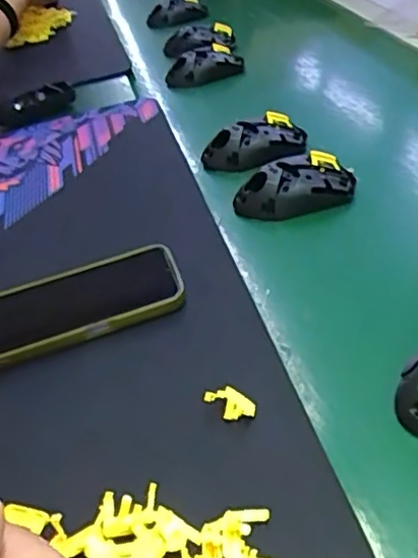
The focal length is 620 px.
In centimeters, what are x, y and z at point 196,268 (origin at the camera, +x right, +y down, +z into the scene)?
(-1.0, -0.9, 50.2)

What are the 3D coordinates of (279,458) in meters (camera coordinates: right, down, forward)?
(0.041, 0.103, 0.360)

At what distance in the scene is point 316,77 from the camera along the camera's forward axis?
1.050 metres

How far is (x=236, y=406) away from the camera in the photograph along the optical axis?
1.283 ft

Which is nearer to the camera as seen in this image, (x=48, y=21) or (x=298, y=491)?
(x=298, y=491)

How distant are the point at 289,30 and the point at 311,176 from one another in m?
0.621

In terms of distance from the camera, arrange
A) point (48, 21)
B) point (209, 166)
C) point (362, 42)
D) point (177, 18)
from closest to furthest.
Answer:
point (209, 166)
point (362, 42)
point (177, 18)
point (48, 21)

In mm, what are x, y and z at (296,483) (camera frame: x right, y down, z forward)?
(49, 113, 346)

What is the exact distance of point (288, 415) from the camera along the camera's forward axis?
1.254 ft

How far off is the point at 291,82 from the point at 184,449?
0.878 m

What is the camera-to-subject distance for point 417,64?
83.2 centimetres

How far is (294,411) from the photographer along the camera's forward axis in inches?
15.12

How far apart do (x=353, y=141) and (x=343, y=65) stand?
0.128 metres

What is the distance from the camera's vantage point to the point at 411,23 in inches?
36.51

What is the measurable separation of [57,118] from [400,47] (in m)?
0.492

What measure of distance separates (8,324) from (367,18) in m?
0.780

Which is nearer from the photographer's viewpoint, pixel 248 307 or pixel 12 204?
pixel 248 307

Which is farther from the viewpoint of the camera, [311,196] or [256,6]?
[256,6]

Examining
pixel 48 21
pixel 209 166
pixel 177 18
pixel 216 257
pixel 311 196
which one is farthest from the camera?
pixel 48 21

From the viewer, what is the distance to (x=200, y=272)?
19.61 inches

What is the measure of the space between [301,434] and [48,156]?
49.7 cm

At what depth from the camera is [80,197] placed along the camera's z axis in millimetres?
647

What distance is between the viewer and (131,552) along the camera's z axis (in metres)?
0.329
